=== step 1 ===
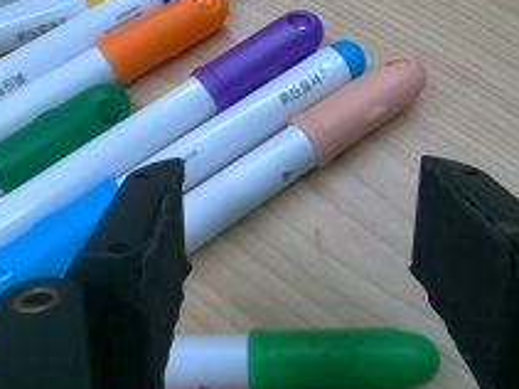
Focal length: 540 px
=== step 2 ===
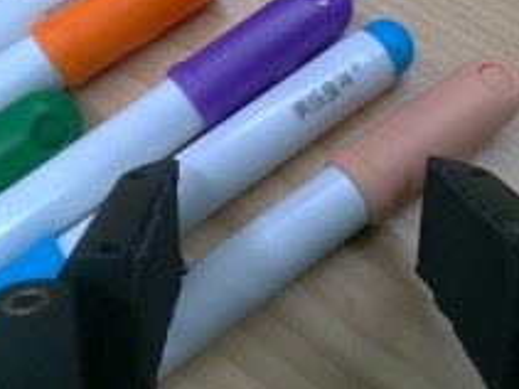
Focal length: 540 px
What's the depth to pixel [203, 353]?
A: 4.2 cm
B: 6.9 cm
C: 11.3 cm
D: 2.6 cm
C
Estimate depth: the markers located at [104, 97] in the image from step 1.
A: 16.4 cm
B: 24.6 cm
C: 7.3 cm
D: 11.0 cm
A
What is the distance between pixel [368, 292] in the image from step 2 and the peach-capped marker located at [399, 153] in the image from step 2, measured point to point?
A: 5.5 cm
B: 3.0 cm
B
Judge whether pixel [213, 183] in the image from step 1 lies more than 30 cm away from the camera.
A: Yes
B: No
B
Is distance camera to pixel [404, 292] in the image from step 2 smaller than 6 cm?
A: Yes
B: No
B
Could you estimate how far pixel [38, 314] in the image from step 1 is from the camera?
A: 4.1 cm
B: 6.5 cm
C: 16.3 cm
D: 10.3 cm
B
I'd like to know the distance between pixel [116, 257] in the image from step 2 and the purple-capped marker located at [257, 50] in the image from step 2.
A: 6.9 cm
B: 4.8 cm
A
